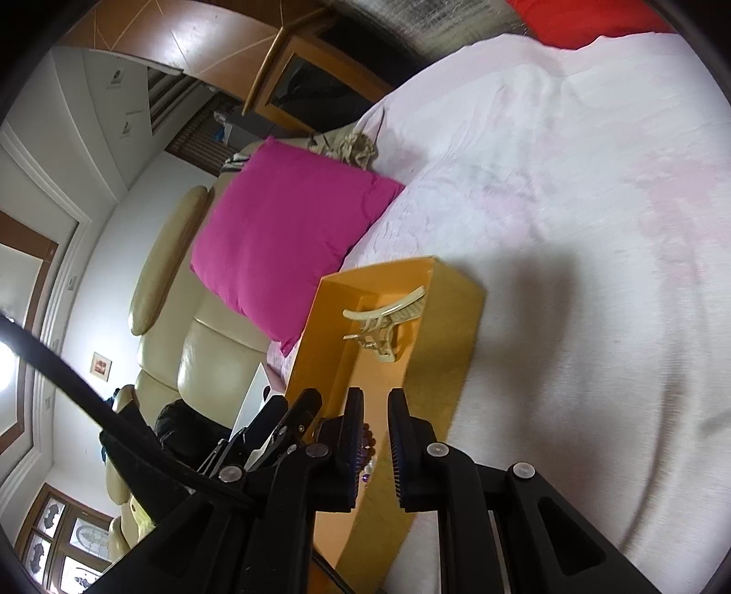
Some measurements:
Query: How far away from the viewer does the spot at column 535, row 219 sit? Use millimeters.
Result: It's roughly 195 mm from the lens.
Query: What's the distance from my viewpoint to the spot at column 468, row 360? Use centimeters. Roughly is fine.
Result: I'd say 20 cm.
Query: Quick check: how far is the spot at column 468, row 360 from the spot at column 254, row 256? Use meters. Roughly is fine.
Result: 0.42 m
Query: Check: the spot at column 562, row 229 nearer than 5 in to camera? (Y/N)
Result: N.
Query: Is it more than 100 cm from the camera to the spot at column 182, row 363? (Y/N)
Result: N.
